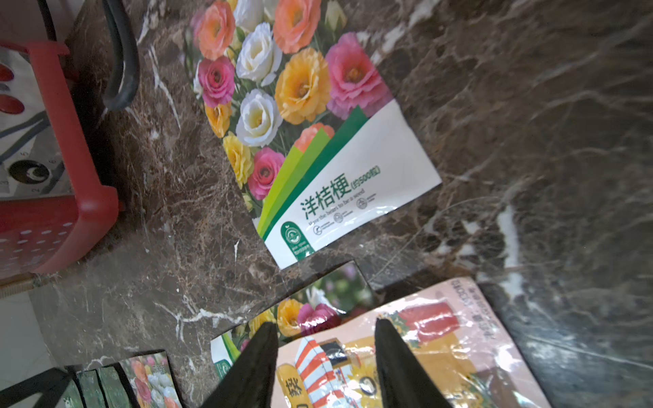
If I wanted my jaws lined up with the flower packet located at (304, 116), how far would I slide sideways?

About 0.5 in left.

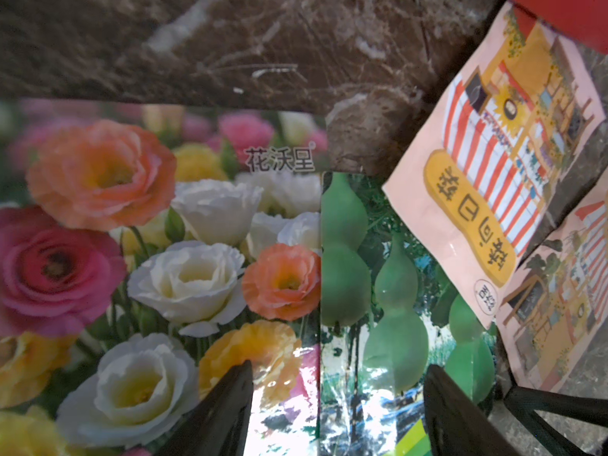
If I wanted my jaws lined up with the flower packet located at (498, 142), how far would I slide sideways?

About 3.5 in right.

